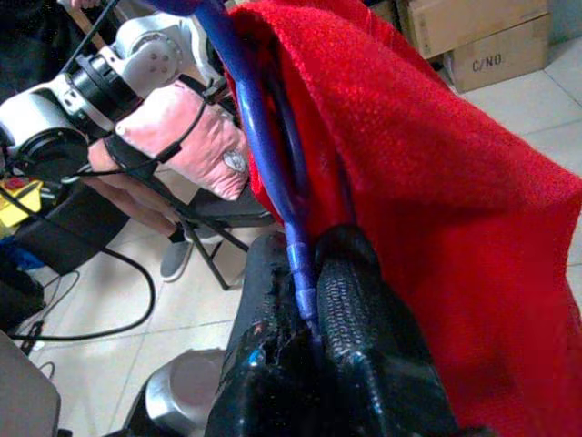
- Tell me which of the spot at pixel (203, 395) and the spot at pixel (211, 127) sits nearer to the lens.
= spot at pixel (203, 395)
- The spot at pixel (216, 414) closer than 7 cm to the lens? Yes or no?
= Yes
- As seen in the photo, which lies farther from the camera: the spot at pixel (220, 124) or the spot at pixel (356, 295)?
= spot at pixel (220, 124)
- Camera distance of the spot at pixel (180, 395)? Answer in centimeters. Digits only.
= 40.0
